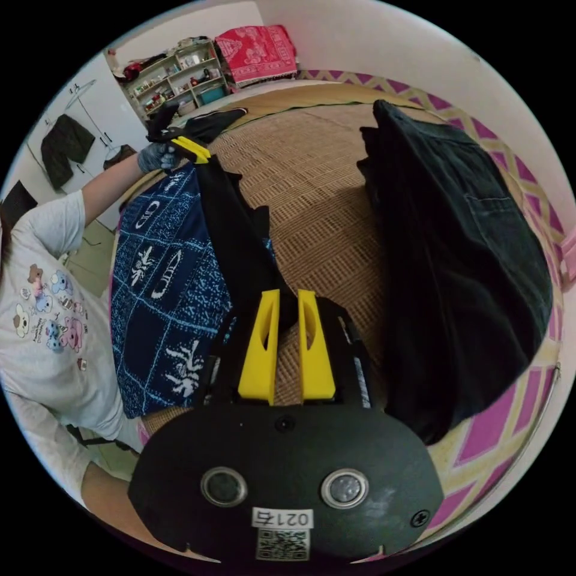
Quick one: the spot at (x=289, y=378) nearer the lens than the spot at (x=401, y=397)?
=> No
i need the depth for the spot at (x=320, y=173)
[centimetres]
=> 29.4cm
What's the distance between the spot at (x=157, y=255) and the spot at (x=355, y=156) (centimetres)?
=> 48.6cm
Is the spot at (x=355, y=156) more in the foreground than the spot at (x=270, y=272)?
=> No
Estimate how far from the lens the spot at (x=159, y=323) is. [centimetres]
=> 20.9cm
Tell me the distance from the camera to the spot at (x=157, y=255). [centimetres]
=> 26.8cm
